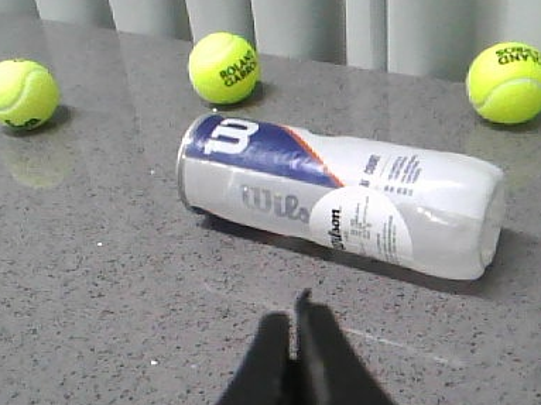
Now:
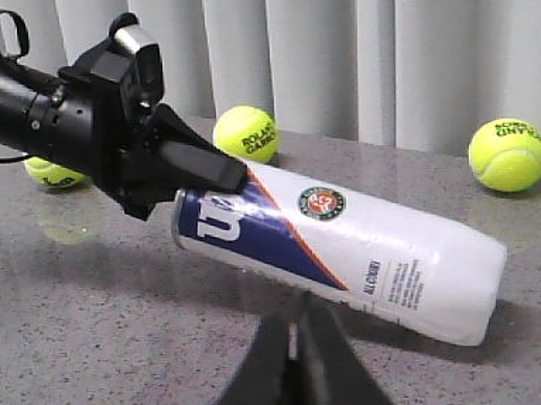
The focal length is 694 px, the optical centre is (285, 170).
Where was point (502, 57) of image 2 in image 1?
out of view
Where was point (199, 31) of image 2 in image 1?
out of view
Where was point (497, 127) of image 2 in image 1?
[499, 54]
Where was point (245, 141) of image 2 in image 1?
[223, 74]
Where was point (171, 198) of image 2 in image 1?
moved
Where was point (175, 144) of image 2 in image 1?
moved
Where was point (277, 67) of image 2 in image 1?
out of view
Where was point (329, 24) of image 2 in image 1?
out of view
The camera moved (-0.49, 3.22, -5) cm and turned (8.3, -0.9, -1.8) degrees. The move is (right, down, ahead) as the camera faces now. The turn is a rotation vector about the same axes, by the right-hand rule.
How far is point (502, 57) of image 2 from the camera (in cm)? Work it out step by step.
In image 1: out of view, so can't triangulate
Depth ≈ 67.2 cm
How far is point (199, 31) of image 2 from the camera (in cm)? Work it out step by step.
In image 1: out of view, so can't triangulate
Depth ≈ 86.9 cm
